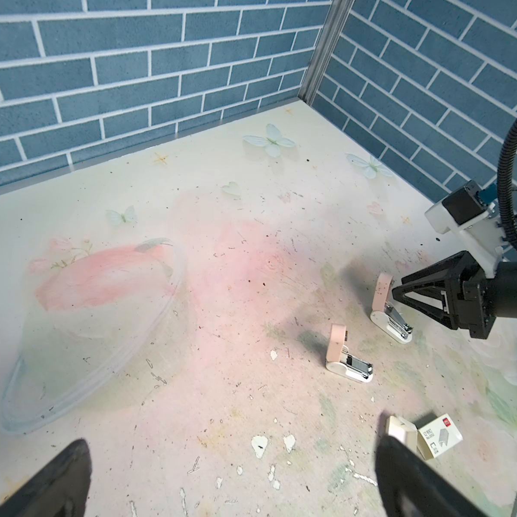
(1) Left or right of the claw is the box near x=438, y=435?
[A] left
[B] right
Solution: B
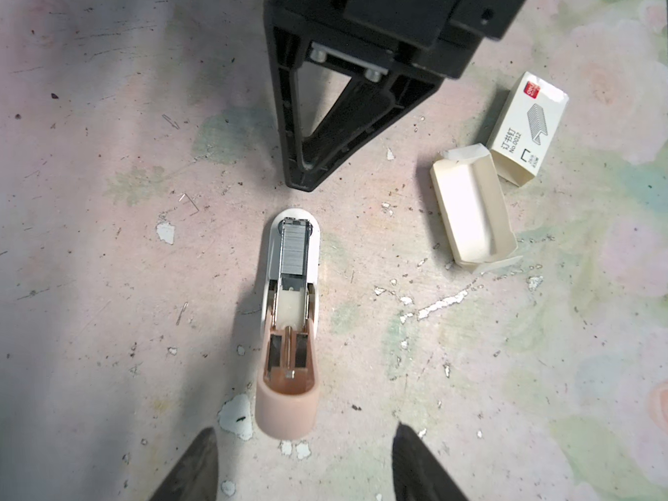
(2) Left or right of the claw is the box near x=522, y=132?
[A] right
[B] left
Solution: A
